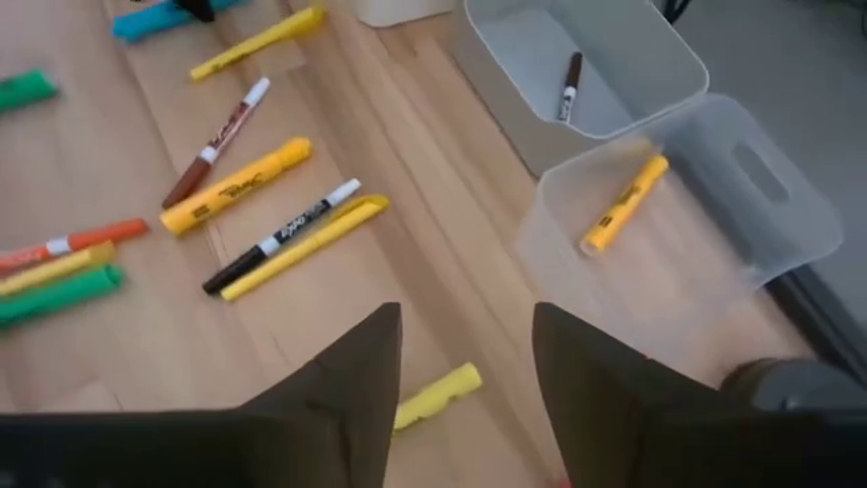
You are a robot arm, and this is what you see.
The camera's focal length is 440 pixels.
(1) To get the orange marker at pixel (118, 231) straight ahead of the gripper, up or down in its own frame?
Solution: down
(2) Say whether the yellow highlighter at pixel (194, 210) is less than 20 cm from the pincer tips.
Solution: no
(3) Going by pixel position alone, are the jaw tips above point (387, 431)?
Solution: yes
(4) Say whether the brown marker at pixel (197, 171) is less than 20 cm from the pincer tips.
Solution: no
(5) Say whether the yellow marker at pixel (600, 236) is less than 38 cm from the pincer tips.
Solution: yes
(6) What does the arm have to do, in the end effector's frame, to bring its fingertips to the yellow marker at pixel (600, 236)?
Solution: 12.3 cm right / 5.8 cm down / 23.0 cm forward
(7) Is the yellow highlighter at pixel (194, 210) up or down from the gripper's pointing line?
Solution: down
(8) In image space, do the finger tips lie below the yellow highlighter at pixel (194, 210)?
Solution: yes
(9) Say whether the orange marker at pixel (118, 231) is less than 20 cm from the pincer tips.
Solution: no
